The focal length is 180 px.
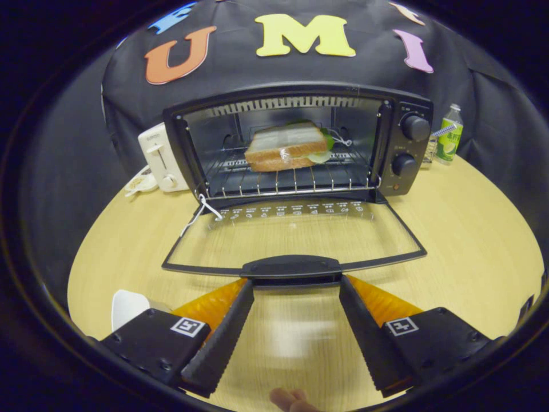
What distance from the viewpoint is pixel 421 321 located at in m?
0.047

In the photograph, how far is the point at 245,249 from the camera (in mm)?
215

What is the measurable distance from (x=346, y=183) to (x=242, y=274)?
0.637ft

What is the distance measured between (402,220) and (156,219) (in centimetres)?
39.6

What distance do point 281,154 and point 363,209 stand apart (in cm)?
15.2

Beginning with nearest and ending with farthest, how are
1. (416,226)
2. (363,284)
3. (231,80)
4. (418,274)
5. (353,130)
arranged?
1. (363,284)
2. (418,274)
3. (416,226)
4. (353,130)
5. (231,80)

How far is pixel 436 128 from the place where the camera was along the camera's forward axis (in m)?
0.486

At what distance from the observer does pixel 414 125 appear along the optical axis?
0.142 m

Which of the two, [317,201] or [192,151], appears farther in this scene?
[317,201]

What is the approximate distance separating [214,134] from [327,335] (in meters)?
0.353

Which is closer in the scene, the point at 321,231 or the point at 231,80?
the point at 321,231

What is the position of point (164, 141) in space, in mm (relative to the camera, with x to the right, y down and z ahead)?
(-190, -125, 251)

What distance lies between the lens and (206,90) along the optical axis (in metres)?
0.452

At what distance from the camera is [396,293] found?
0.472 ft

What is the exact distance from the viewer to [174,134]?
18.6 cm

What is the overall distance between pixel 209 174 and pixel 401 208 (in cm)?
30.4

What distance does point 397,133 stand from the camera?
165 millimetres

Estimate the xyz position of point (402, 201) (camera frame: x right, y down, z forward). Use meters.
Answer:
(0.206, -0.009, 0.245)

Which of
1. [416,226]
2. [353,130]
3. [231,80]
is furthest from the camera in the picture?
[231,80]

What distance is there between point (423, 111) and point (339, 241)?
222mm

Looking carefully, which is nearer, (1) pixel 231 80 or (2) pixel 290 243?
(2) pixel 290 243

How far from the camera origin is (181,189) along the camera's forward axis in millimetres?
325

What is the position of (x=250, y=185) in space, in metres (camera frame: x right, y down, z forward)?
(-0.034, -0.033, 0.261)
